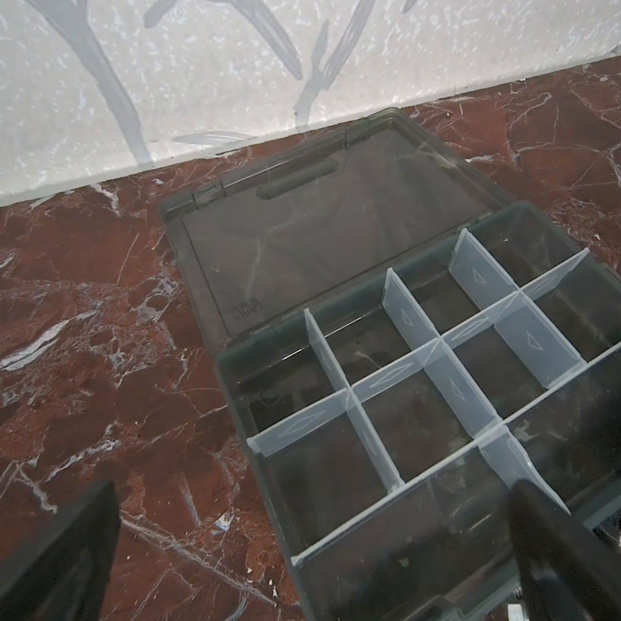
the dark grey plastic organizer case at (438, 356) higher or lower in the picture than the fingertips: Higher.
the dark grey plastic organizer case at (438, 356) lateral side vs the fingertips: Right.
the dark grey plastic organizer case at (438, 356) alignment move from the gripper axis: Right 10 cm, then down 9 cm.
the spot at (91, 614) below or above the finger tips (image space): Below.
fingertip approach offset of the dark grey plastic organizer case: 18 cm.
